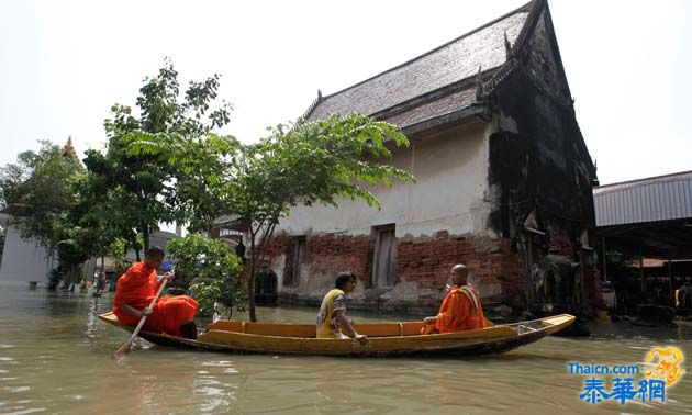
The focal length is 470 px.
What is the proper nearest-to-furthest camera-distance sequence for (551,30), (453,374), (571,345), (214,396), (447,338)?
(214,396), (453,374), (447,338), (571,345), (551,30)

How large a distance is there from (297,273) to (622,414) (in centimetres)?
1312

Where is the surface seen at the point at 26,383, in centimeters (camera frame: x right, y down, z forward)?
(-241, 133, 359)

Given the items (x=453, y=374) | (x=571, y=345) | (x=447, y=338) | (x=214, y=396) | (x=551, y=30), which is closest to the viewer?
(x=214, y=396)

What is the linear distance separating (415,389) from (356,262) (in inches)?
388

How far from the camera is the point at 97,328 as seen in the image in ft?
25.1

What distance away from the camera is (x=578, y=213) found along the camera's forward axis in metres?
14.6

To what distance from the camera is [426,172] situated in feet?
40.7

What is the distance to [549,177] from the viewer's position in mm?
13344

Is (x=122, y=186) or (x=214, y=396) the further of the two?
(x=122, y=186)

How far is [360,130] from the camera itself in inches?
302

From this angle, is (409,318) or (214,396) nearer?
(214,396)

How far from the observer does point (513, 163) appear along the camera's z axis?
11633 millimetres

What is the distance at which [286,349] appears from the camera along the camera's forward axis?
205 inches

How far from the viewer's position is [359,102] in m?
18.1

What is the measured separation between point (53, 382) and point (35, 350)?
6.37 feet

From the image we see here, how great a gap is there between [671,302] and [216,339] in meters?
20.6

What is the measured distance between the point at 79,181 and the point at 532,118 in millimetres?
12488

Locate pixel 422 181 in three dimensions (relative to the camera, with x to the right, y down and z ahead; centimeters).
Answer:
(200, -68, 1245)

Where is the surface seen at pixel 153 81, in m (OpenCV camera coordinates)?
(-4.67, -3.05, 11.50)

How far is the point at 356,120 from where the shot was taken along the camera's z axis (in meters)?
7.72

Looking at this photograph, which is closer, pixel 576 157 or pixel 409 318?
pixel 409 318

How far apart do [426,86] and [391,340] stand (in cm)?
1116
